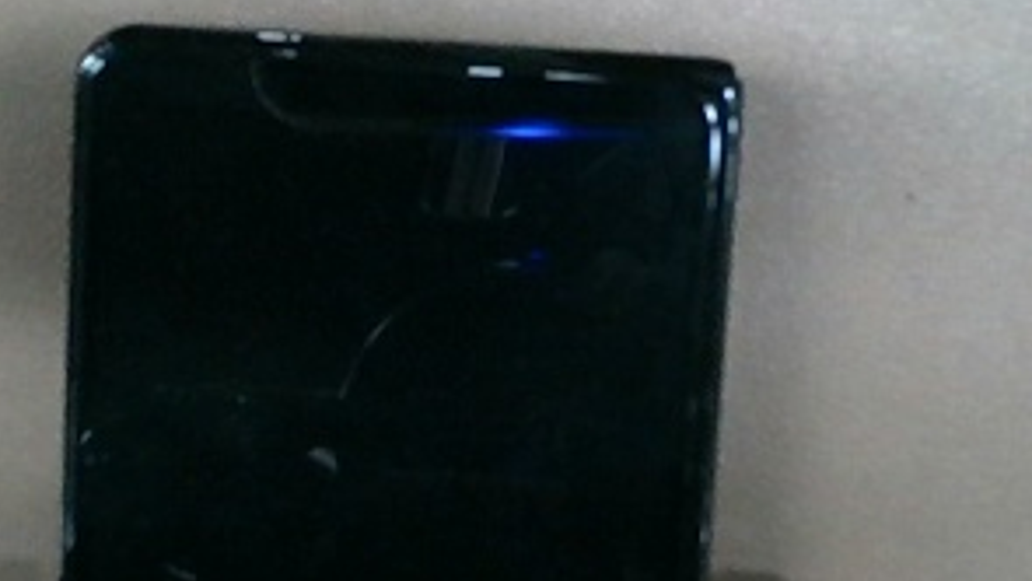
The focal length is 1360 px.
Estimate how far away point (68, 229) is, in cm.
15.7
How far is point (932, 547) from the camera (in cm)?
15.7
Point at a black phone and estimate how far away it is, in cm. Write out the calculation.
Position in the image: (400, 285)
Opposite edges: (67, 505), (707, 526)
Size in pixels = √((707 − 67)² + (526 − 505)²) = 640 px
True size ≈ 6.7 cm
Depth = focal length × true size ÷ size in pixels = 1360 × 6.7 ÷ 640 = 14.2 cm
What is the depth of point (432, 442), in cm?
13.8
